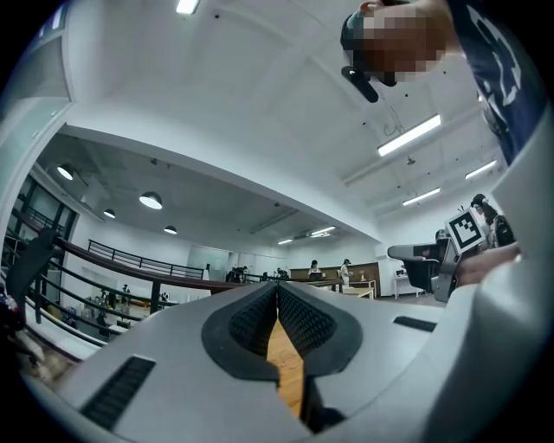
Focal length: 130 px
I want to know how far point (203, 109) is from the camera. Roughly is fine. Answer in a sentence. The range from the camera to point (203, 109) is 5 feet.
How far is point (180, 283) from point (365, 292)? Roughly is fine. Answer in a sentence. Between point (180, 283) and point (365, 292), the distance is 9 feet.
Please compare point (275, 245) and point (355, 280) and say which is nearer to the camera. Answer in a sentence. Of the two, point (275, 245) and point (355, 280), the one nearest the camera is point (355, 280).
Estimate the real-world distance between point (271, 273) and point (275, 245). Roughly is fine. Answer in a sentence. From point (271, 273) to point (275, 245) it is 5 feet.
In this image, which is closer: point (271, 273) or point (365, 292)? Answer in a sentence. Checking point (271, 273) against point (365, 292), the one with less depth is point (365, 292).
